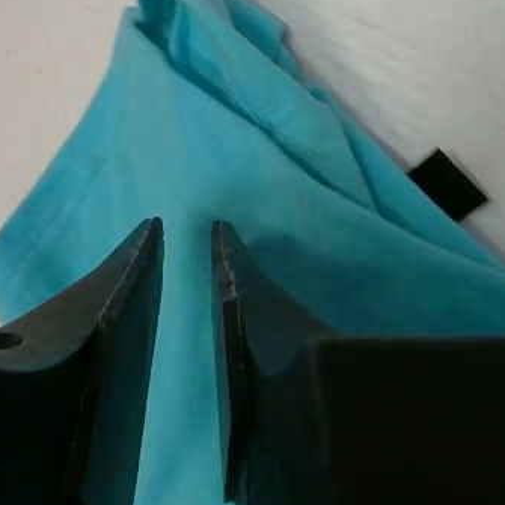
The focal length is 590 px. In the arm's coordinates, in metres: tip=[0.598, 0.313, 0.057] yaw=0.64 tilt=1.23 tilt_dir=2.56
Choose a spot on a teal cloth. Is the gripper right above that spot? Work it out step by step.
Teal cloth: pixel (202, 128)
Spot straight below the gripper: (264, 240)
Offset right in the picture ~ -0.002 m
Offset up in the picture ~ 0.029 m
Picture right, in the arm's axes = (cos(yaw), sin(yaw)) = (cos(0.64), sin(0.64)) = (0.802, 0.597)
Picture up, in the arm's axes = (-sin(yaw), cos(yaw)) = (-0.597, 0.802)
Move = offset right * picture right + offset up * picture up = -0.002 * (0.802, 0.597) + 0.029 * (-0.597, 0.802) = (-0.019, 0.022) m
Goal = tip + move = (0.598, 0.313) + (-0.019, 0.022) = (0.579, 0.335) m
Length of the move = sqrt((-0.019)**2 + 0.022**2) = 0.029 m
Lined up (within 0.02 m)? 0.029 >= 0.02, so no
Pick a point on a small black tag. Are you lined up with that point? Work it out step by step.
Small black tag: pixel (440, 180)
Spot straight below the gripper: (264, 240)
Offset right in the picture ~ 0.054 m
Offset up in the picture ~ 0.011 m
Picture right, in the arm's axes = (cos(yaw), sin(yaw)) = (cos(0.64), sin(0.64)) = (0.802, 0.597)
Picture up, in the arm's axes = (-sin(yaw), cos(yaw)) = (-0.597, 0.802)
Move = offset right * picture right + offset up * picture up = 0.054 * (0.802, 0.597) + 0.011 * (-0.597, 0.802) = (0.037, 0.041) m
Goal = tip + move = (0.598, 0.313) + (0.037, 0.041) = (0.635, 0.354) m
Length of the move = sqrt(0.037**2 + 0.041**2) = 0.055 m
Lined up (within 0.02 m)? 0.055 >= 0.02, so no
